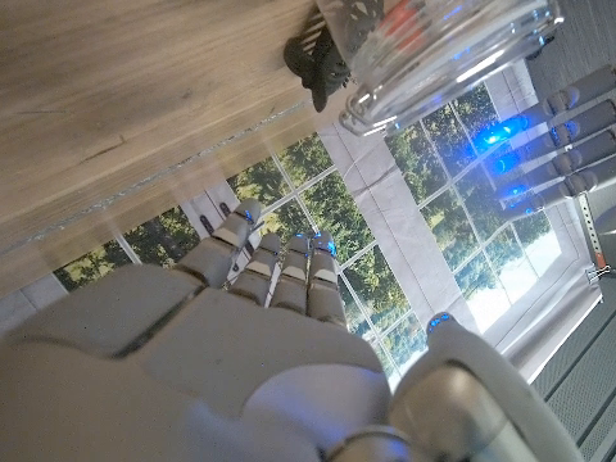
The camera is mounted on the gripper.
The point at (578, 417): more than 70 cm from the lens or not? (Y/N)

Y

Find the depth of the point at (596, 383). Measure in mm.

about 1294 mm

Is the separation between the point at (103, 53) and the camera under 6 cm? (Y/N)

N

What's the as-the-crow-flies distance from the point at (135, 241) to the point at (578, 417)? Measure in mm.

about 1879 mm

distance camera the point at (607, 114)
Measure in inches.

about 8.0 in

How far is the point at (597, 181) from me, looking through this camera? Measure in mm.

about 208 mm

